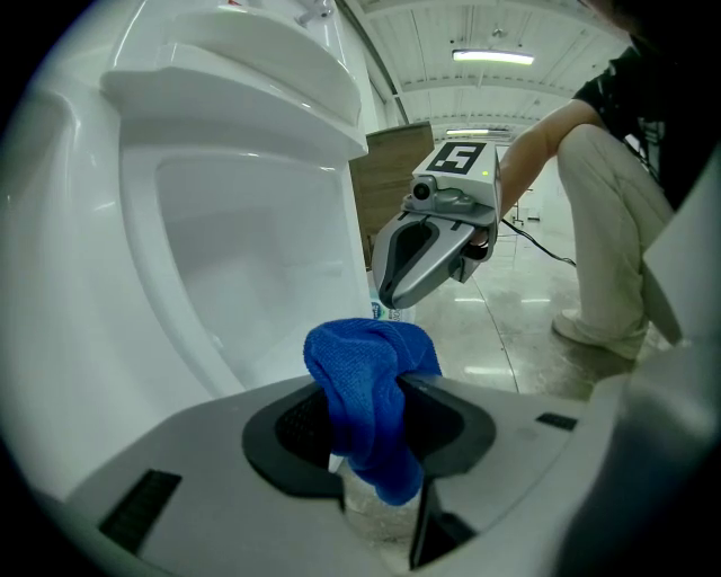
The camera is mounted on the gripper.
| the spot at pixel 370,245/the spot at pixel 358,232 closer to camera | The spot at pixel 358,232 |
| nearer to lens (the spot at pixel 367,417 / the spot at pixel 507,308) | The spot at pixel 367,417 |
| larger camera distance the spot at pixel 513,317 or the spot at pixel 391,273 | The spot at pixel 513,317 |
